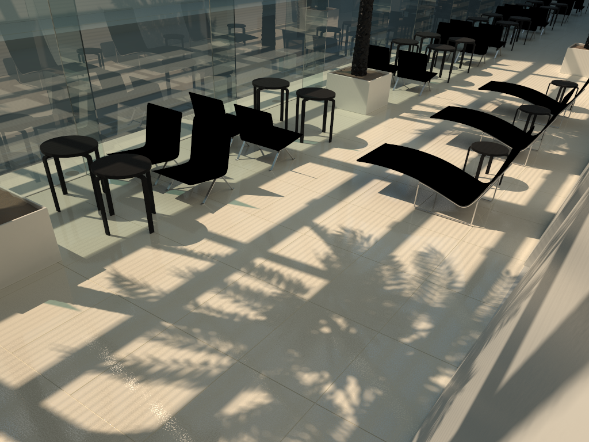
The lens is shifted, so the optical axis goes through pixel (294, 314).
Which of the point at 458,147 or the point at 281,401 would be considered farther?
the point at 458,147

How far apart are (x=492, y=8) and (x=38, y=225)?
61.9 ft

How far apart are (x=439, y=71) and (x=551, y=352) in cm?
1486

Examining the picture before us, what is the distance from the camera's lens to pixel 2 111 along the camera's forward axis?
6.12m

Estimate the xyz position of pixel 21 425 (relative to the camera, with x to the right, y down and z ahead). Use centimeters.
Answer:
(-208, 85, 382)

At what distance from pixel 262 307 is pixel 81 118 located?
13.3 ft

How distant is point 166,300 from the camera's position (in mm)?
5123

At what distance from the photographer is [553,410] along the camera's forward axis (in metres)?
0.66

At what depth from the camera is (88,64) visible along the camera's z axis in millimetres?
6793

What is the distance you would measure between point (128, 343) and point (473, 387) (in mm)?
3462

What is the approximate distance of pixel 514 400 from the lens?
37.8 inches

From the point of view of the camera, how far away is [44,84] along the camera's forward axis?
641 cm

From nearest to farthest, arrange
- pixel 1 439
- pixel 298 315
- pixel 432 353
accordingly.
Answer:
1. pixel 1 439
2. pixel 432 353
3. pixel 298 315

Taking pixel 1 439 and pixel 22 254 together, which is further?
pixel 22 254

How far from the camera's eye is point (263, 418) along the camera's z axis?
156 inches

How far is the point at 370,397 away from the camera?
419 centimetres

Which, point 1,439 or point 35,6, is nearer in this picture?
point 1,439

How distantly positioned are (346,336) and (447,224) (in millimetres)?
2813

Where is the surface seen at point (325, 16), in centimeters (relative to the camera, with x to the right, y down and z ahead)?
(62, -591, 998)

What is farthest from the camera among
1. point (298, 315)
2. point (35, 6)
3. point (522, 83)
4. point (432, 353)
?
point (522, 83)

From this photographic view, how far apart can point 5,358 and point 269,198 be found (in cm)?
400

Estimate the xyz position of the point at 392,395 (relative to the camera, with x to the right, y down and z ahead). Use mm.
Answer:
(826, 680, 4226)

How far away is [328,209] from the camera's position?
689 centimetres
